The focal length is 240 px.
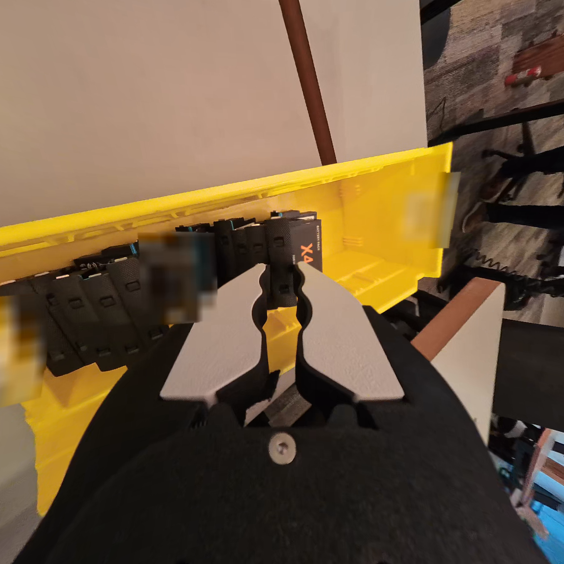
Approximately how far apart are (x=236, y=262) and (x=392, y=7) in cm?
30.0

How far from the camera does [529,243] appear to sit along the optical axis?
2731 millimetres

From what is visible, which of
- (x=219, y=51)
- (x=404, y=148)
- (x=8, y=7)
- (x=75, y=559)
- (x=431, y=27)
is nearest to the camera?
(x=75, y=559)

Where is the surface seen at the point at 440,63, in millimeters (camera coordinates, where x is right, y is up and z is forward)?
(819, 1130, 1220)

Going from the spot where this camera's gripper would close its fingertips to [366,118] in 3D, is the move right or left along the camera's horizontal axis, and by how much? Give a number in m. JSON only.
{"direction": "right", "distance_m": 0.089}

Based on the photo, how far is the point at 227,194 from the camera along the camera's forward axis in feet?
0.318

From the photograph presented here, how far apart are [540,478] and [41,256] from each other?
5909mm

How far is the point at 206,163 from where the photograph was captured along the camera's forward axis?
0.183 meters

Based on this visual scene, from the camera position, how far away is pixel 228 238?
160 mm

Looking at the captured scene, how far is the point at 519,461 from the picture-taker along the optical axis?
2229 mm

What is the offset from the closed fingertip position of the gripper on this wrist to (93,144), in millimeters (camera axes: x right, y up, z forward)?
(-117, 77, 3)

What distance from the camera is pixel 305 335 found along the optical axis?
0.081 m

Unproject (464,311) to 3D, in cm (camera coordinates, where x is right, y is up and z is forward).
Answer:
(23.3, -3.8, 30.1)

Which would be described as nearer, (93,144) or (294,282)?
(294,282)

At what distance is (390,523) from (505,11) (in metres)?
2.472

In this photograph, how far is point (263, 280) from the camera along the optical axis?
11.6 centimetres

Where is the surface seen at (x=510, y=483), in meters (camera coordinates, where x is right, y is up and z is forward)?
(2.341, -2.072, 2.428)

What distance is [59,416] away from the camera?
129 millimetres

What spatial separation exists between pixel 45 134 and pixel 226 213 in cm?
11.2

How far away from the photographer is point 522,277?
154.8 centimetres

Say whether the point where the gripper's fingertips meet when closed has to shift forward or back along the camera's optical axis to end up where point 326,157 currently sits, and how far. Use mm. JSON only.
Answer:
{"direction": "forward", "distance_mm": 94}

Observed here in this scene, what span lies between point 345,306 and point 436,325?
0.270 meters

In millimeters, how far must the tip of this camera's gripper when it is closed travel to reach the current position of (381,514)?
115

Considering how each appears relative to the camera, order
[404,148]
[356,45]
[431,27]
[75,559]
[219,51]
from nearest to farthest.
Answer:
[75,559], [219,51], [356,45], [404,148], [431,27]

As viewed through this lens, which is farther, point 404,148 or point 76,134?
point 404,148

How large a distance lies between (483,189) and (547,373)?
166.4cm

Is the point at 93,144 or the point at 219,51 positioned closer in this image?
the point at 93,144
